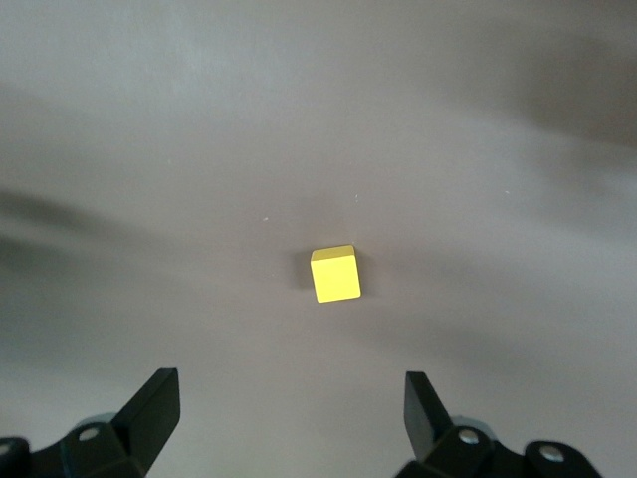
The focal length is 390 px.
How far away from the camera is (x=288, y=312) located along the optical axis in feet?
1.614

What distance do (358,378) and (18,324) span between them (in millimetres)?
461

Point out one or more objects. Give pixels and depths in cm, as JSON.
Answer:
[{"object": "block", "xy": [335, 275], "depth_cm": 42.8}]

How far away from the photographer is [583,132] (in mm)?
427

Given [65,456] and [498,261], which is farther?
[498,261]

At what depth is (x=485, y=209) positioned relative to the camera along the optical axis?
17.77 inches

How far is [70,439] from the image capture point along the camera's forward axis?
106 mm

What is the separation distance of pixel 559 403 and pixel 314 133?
0.475 m

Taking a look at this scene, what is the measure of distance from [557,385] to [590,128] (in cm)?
32.5

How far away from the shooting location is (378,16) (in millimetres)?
408

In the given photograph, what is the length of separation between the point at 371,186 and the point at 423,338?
206 millimetres

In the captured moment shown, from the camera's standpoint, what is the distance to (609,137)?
0.427m

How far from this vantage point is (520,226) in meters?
0.454

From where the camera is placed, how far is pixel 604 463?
52.6cm

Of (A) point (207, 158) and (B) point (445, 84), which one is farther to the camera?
(A) point (207, 158)

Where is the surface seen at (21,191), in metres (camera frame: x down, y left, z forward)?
(-0.060, 0.368, 0.468)

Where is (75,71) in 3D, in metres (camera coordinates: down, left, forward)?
(-0.192, 0.279, 0.433)

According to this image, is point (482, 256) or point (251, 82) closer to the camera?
point (251, 82)
